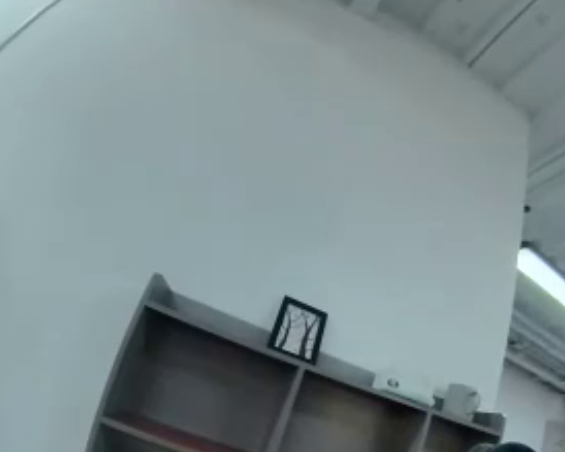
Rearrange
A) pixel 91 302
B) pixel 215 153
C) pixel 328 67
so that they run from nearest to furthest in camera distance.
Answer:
pixel 91 302, pixel 215 153, pixel 328 67

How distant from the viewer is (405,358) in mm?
699

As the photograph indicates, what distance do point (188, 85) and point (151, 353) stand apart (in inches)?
30.89

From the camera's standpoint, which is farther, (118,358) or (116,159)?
(116,159)

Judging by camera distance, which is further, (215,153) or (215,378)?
(215,153)

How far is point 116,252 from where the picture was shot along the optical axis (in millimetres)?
744

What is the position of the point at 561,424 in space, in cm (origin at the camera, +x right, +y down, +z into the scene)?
(341.9, 224.4, 226.6)

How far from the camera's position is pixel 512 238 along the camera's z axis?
98.0cm

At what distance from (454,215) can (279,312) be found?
2.226 feet

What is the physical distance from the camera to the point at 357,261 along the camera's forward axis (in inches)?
32.11

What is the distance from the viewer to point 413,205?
944mm

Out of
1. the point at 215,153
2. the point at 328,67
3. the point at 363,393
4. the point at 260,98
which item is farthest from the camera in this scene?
the point at 328,67

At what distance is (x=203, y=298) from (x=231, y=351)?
5.42 inches

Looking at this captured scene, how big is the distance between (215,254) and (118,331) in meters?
0.273

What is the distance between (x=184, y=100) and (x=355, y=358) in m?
0.881

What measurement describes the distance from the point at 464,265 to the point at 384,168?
1.319 ft

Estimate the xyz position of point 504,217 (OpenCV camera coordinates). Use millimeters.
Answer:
(813, -86, 1018)

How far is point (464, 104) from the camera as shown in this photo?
1285 mm

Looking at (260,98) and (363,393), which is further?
(260,98)

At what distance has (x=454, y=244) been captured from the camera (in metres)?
0.905

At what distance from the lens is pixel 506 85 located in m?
1.429

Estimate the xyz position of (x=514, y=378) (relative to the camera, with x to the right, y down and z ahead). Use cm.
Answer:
(257.4, 157.7, 253.7)

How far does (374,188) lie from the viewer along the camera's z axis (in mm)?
942
